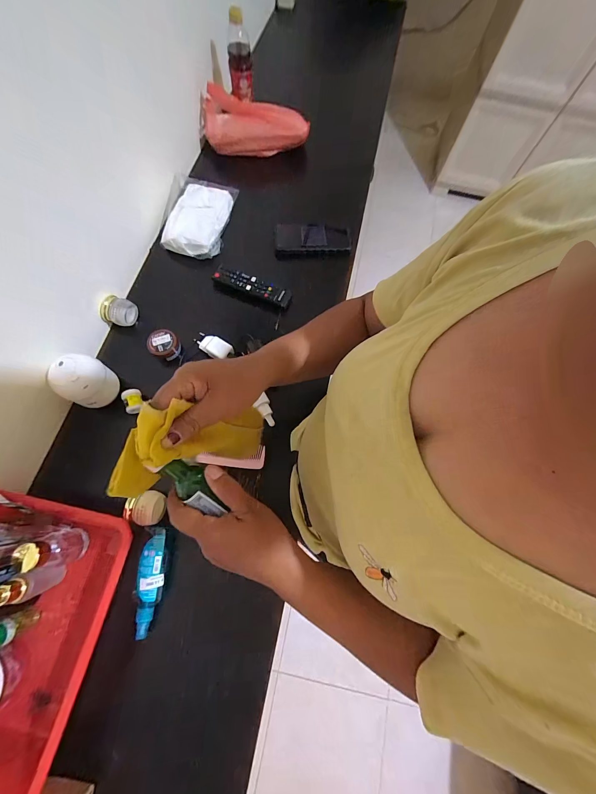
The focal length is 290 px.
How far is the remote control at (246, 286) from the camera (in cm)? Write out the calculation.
Edge pixels: (213, 274), (289, 302)
Physical size across the line of sight: about 17.0 cm
Size in pixels = sqrt((289 - 213)^2 + (302 - 274)^2) = 81 px
Distance = focal length * physical size / size in pixels = 290 * 17.0 / 81 = 60.9 cm
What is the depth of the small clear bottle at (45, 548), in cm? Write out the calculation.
Edge pixels: (0, 557), (89, 539)
Physical size across the line of sight: about 13.0 cm
Size in pixels = sqrt((89 - 0)^2 + (557 - 539)^2) = 91 px
Distance = focal length * physical size / size in pixels = 290 * 13.0 / 91 = 41.4 cm
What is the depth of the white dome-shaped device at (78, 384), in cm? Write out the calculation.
Edge pixels: (49, 367), (119, 393)
Physical size across the line of sight: about 12.3 cm
Size in pixels = sqrt((119 - 49)^2 + (393 - 367)^2) = 75 px
Distance = focal length * physical size / size in pixels = 290 * 12.3 / 75 = 47.6 cm
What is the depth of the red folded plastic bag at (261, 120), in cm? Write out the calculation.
Edge pixels: (201, 102), (308, 137)
Physical size across the line of sight: about 28.4 cm
Size in pixels = sqrt((308 - 201)^2 + (137 - 102)^2) = 113 px
Distance = focal length * physical size / size in pixels = 290 * 28.4 / 113 = 72.9 cm
